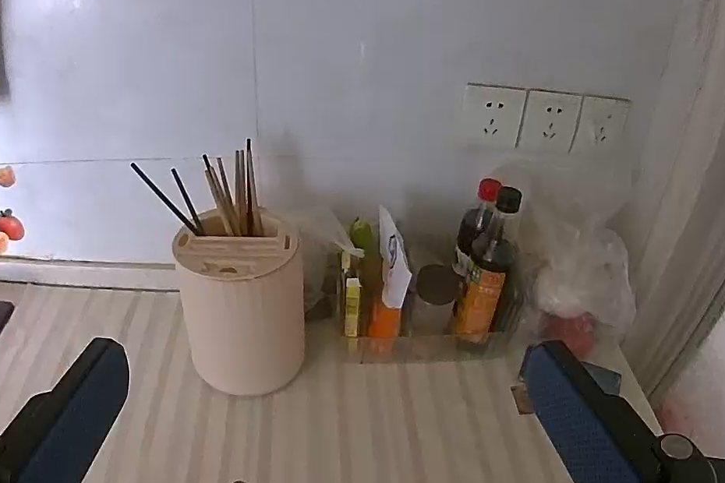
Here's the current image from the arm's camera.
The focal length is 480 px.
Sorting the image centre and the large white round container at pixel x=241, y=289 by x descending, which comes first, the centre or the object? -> the centre
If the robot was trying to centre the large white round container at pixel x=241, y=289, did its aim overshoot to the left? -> no
